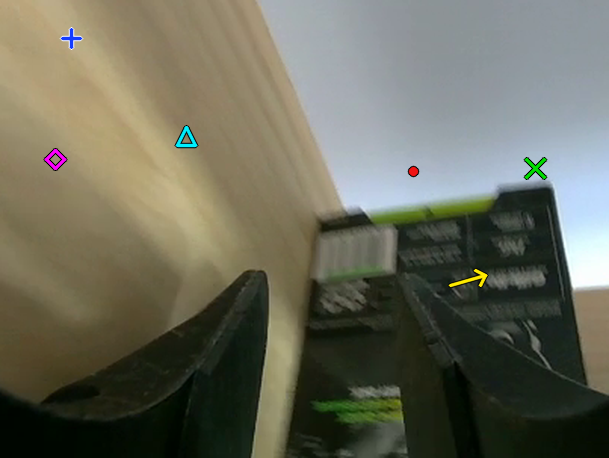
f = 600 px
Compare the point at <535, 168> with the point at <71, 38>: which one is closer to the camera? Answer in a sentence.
Of the point at <535, 168> and the point at <71, 38>, the shallower in depth is the point at <71, 38>.
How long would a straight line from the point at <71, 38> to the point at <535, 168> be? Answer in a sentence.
The real-world distance between the point at <71, 38> and the point at <535, 168> is approximately 28 centimetres.
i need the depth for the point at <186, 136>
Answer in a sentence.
In camera coordinates, the point at <186, 136> has a depth of 16 centimetres.
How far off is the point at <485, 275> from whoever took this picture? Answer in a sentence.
The distance from the camera to the point at <485, 275> is 20 centimetres.
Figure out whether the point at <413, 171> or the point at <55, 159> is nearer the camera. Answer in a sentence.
Of the point at <413, 171> and the point at <55, 159>, the one nearer the lens is the point at <55, 159>.
